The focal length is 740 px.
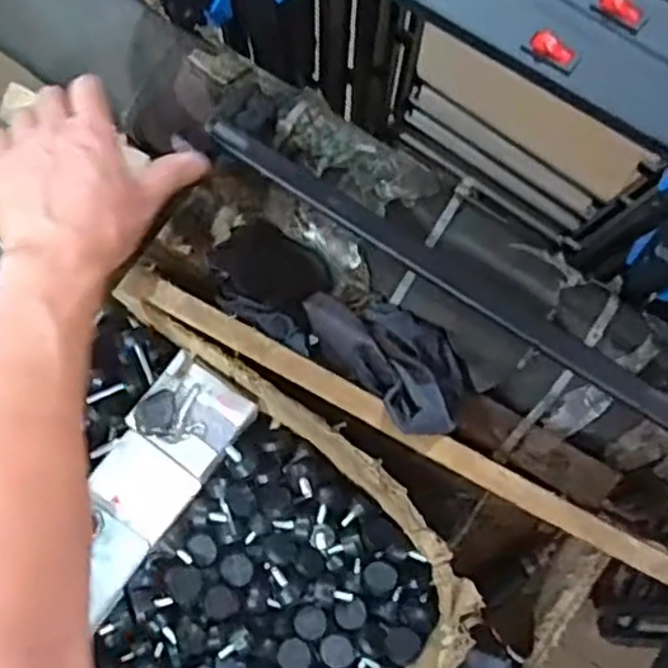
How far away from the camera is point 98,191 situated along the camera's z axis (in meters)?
0.457

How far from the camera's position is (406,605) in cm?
61.1

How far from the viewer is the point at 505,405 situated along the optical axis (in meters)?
0.616

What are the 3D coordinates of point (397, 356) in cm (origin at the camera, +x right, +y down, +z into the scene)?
(4.4, 2.0, 57.9)

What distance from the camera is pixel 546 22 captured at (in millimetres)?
437

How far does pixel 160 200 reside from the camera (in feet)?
1.664

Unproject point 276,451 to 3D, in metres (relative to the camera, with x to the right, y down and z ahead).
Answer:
(-0.052, 0.103, 0.632)

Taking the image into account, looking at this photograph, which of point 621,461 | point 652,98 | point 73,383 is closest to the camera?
point 73,383

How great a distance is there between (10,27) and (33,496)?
1.675ft

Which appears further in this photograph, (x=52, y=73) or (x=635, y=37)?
(x=52, y=73)

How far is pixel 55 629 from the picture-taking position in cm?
28.2

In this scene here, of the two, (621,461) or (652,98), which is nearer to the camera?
(652,98)

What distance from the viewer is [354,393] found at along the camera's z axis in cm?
57.6

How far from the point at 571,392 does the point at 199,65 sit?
392 millimetres

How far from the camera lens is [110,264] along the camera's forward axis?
45.5 centimetres

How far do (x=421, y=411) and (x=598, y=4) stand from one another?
0.917ft

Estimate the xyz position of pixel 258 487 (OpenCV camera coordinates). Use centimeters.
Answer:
(-6.7, 13.4, 62.6)

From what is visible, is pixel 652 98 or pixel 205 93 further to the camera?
pixel 205 93

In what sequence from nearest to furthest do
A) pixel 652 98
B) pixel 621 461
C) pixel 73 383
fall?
pixel 73 383
pixel 652 98
pixel 621 461

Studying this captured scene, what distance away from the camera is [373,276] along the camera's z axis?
0.601 meters

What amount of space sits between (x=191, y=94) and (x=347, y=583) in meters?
0.432

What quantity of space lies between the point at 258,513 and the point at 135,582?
119 mm

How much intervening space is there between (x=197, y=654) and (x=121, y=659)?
0.217 feet
